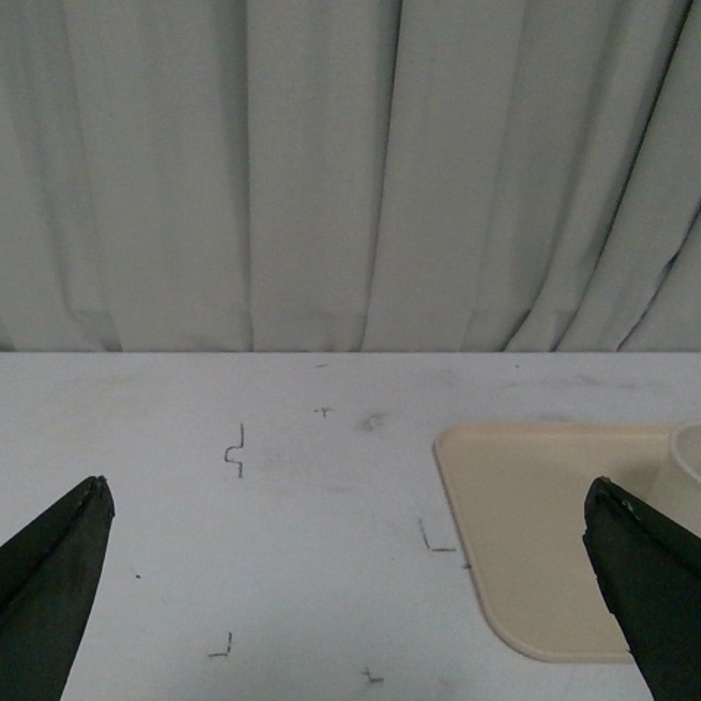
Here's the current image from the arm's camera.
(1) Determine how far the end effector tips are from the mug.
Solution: approx. 13 inches
